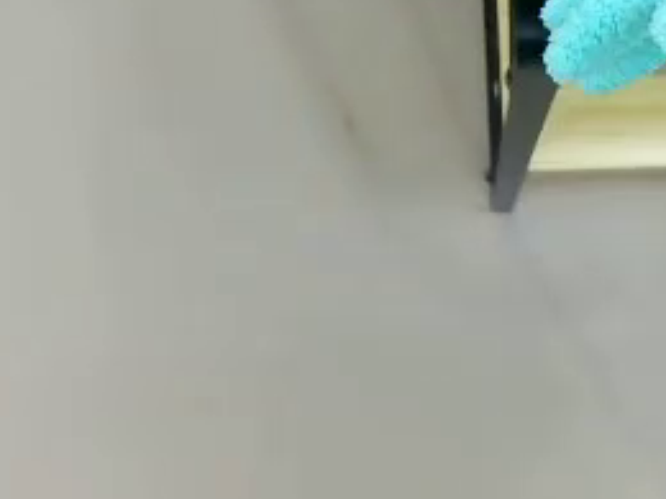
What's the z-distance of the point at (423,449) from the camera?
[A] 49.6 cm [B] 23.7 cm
[A] 49.6 cm
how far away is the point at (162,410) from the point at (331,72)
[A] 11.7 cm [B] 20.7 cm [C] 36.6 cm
[B] 20.7 cm
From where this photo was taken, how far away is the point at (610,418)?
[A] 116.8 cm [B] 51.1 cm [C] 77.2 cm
[B] 51.1 cm
